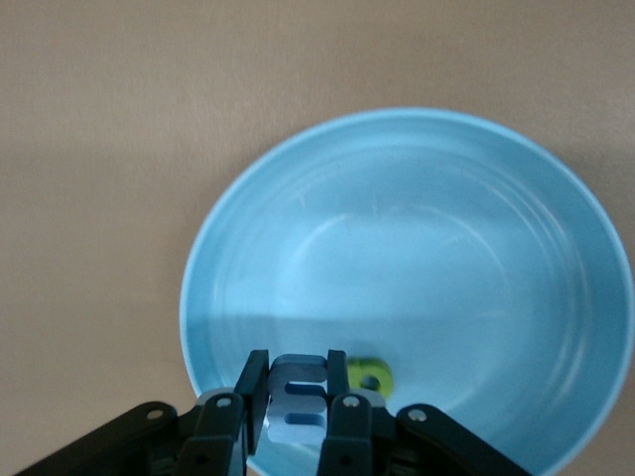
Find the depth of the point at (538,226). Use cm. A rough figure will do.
Approx. 17 centimeters.

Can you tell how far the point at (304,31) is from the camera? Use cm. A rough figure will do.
Approx. 17 centimeters.

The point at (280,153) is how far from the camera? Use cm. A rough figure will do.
Approx. 16 centimeters.

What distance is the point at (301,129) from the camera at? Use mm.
Approx. 181 millimeters.

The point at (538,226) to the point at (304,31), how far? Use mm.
Approx. 137 millimeters.

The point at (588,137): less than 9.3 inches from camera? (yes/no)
Yes.

